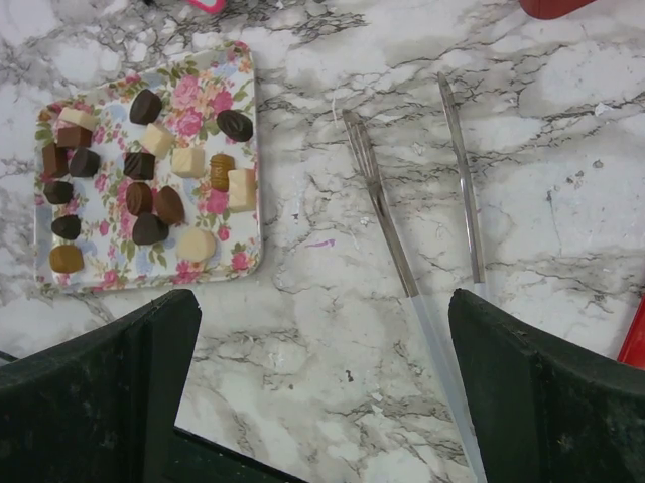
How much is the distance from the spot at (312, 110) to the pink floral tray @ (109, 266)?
Best guess: 26.6 centimeters.
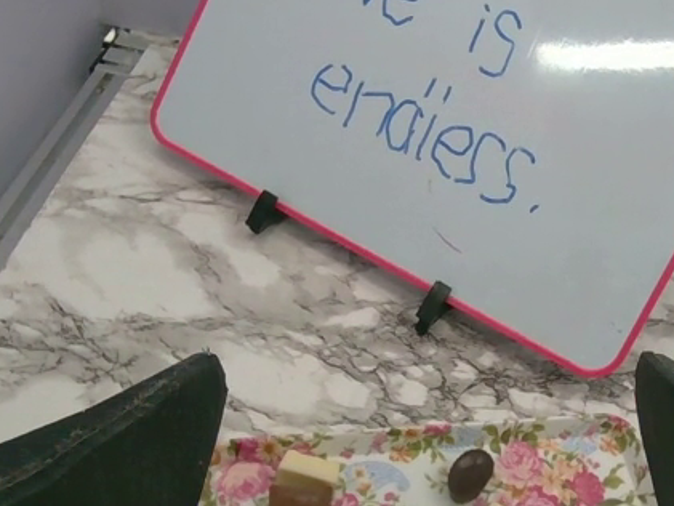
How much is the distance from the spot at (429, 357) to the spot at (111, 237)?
Best guess: 25.2 centimeters.
